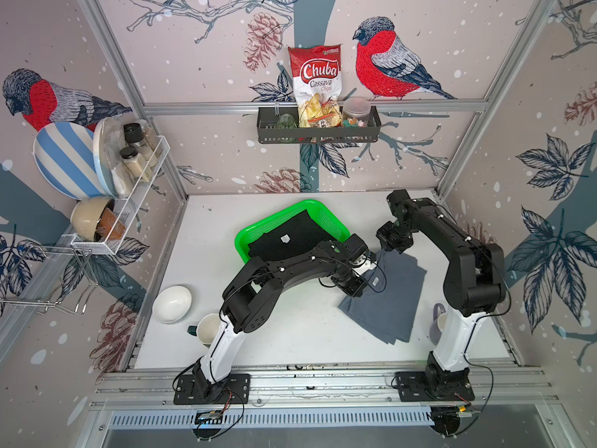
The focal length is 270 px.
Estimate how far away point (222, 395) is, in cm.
72.4
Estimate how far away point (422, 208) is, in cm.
68.6
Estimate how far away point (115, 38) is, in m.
0.788
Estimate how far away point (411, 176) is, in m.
1.250
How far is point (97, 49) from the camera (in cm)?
76.6
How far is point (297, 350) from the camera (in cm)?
81.5
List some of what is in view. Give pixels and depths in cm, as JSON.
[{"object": "brown packet in rack", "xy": [112, 228], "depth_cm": 65.6}, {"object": "clear jar with lid", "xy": [357, 110], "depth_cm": 82.9}, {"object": "Chuba cassava chips bag", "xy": [318, 78], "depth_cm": 80.7}, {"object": "spice jar black lid", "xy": [133, 131], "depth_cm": 79.9}, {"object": "green glass jar", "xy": [287, 120], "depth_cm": 91.3}, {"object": "blue striped plate", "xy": [64, 152], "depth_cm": 65.6}]
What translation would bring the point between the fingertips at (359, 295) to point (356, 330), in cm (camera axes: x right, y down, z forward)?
-1.5, 10.4, -2.1
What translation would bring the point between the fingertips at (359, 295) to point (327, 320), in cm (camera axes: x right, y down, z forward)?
-10.4, 8.0, -0.1
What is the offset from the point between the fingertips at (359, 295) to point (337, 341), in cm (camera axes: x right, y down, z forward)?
-7.6, 12.8, -4.0
